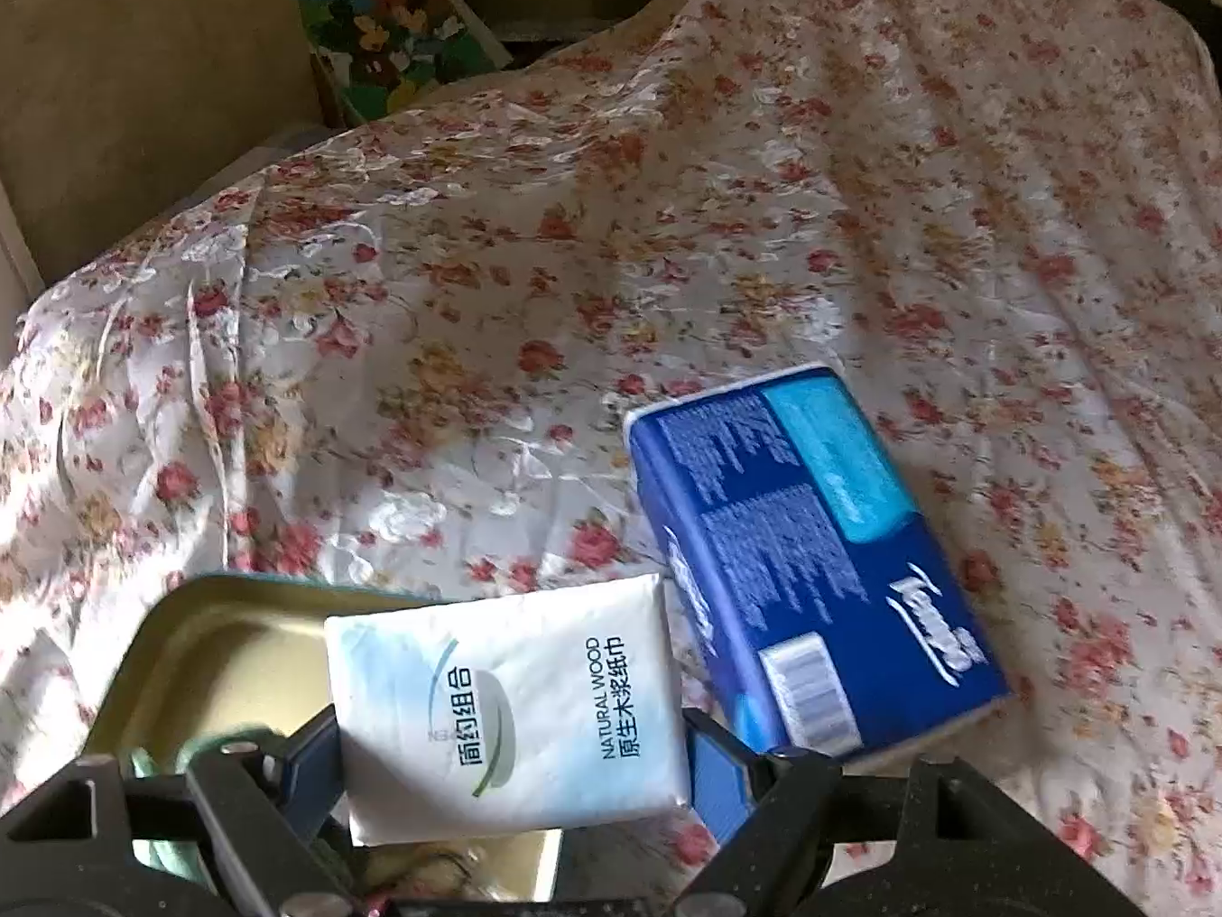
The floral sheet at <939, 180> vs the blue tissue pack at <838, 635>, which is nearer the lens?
blue tissue pack
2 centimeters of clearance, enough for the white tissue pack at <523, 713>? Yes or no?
No
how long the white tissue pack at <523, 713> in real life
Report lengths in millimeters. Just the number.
62
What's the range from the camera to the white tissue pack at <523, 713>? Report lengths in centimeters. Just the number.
11.8
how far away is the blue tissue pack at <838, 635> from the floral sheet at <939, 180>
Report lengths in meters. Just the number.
0.482
